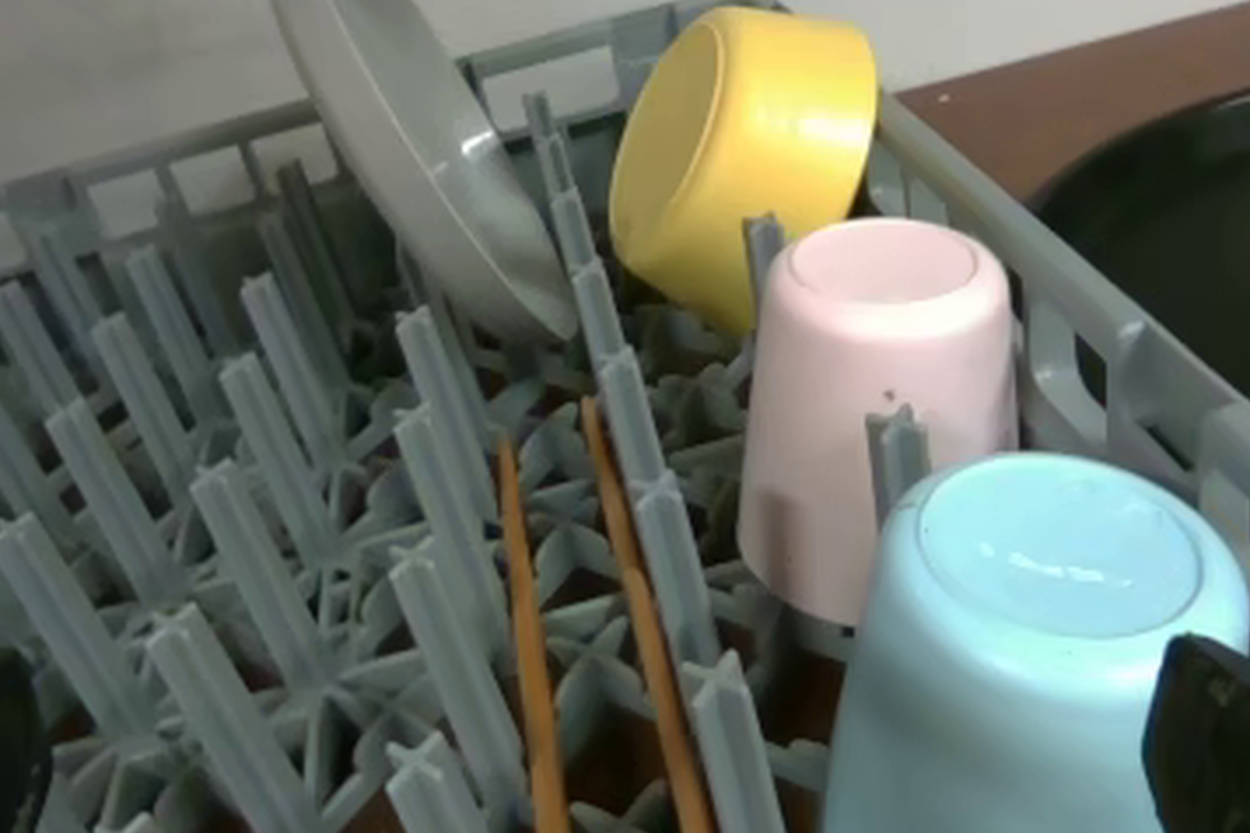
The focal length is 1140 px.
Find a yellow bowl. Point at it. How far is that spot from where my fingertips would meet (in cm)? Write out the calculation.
Where the fingertips would meet: at (593, 705), depth ≈ 9.5 cm
Yellow bowl: at (747, 141), depth ≈ 35.4 cm
Ahead = object depth - fingertip depth = 35.4 - 9.5 = 25.9 cm
Right of the fingertips ≈ 4.5 cm
Down from the fingertips ≈ -8.4 cm
Straight-line distance = √(ahead² + right² + down²) = √(25.9² + 4.5² + (-8.4)²) = 27.6 cm
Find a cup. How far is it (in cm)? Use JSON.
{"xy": [1048, 568], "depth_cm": 18.1}
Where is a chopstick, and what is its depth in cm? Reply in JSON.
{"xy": [544, 750], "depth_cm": 27.4}
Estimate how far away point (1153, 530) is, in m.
0.185
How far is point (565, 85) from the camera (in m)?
0.533
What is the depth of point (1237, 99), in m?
0.483
